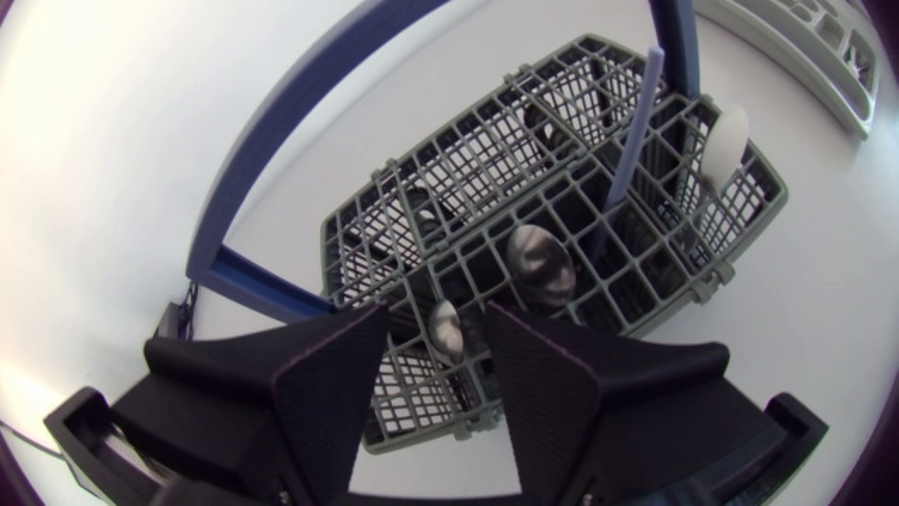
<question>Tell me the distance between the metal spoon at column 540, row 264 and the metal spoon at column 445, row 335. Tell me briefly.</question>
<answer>approx 4.5 cm</answer>
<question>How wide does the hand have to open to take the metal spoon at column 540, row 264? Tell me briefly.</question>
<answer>roughly 2.0 cm</answer>
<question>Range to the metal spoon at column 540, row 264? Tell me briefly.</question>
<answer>9.9 cm or so.</answer>
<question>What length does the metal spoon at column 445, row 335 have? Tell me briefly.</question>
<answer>Roughly 2.5 cm.</answer>
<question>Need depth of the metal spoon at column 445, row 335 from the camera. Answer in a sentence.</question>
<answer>I'd say 11.6 cm.</answer>
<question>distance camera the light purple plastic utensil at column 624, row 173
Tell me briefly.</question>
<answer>Looks like 9.4 cm.</answer>
